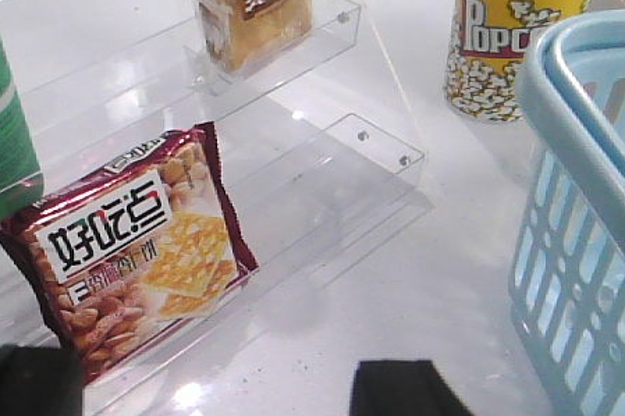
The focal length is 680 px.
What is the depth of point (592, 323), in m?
0.352
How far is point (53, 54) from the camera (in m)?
0.721
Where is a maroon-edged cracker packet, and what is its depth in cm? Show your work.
Position in the image: (131, 252)
Edge pixels: (40, 304), (227, 197)
Size in the image = sqrt((227 - 40)^2 + (304 - 197)^2) = 215 px
Actual size ≈ 13.6 cm
Depth = focal length * actual size / size in the image = 680 * 13.6 / 215 = 43.0 cm
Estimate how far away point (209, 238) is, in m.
0.438
